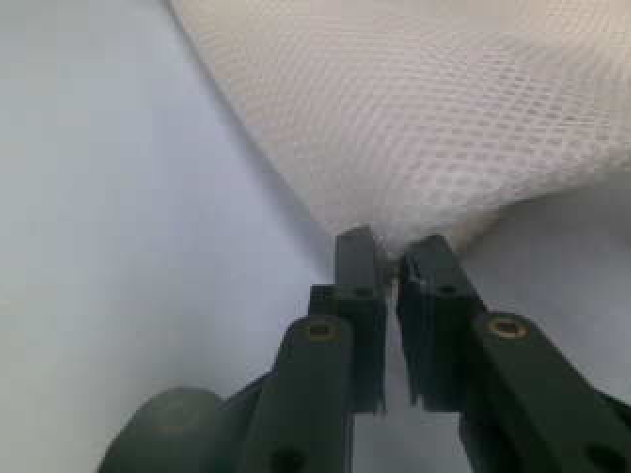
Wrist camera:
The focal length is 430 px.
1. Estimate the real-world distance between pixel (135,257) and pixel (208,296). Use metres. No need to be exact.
0.03
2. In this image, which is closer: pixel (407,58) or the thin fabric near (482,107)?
thin fabric near (482,107)
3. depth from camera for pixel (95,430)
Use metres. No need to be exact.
0.13
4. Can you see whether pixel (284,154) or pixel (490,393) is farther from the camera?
pixel (284,154)
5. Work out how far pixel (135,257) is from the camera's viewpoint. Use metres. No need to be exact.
0.16
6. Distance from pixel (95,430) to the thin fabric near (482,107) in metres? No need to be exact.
0.15
